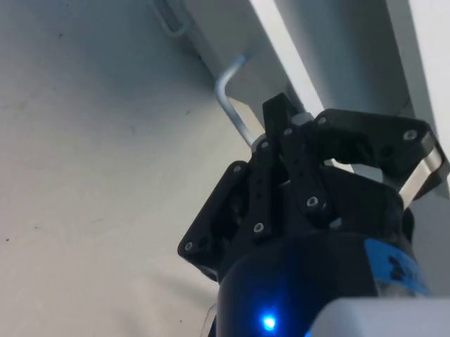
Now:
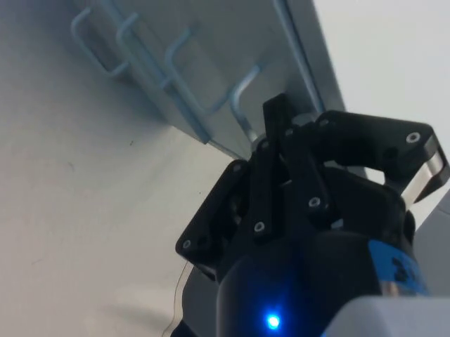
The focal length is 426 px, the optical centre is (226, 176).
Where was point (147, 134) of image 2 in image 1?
[202, 105]
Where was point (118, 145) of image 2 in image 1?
[175, 113]
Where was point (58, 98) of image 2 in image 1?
[124, 62]
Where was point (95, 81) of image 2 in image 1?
[158, 49]
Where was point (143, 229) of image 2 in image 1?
[194, 201]
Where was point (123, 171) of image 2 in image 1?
[178, 140]
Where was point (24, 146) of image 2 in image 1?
[92, 106]
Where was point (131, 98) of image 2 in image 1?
[189, 68]
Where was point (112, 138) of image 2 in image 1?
[170, 106]
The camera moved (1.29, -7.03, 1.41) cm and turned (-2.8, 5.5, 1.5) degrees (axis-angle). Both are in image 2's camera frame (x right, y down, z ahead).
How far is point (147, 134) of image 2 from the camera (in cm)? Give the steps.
Match in image 1: (202, 105)
Lens distortion: small
With the camera's turn undone = (202, 105) rotated by (2.8, -5.5, -1.5) degrees = (158, 84)
Parallax in y = 84 − 134 = -50 px
Pixels from centre = 84 − 176 = -92 px
Depth = (focal length × move down − pixels from centre × move ahead) / parallax = (426 × (-7.03) − (-92) × 1.41) / (-50) = (-2994.78 − (-129.72)) / (-50) = -2865.06 / (-50) = 57.3 cm
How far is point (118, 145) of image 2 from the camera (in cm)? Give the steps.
Match in image 1: (175, 113)
Lens distortion: small
With the camera's turn undone = (175, 113) rotated by (2.8, -5.5, -1.5) degrees = (130, 92)
Parallax in y = 92 − 145 = -53 px
Pixels from centre = 92 − 176 = -84 px
Depth = (focal length × move down − pixels from centre × move ahead) / parallax = (426 × (-7.03) − (-84) × 1.41) / (-53) = (-2994.78 − (-118.44)) / (-53) = -2876.34 / (-53) = 54.3 cm
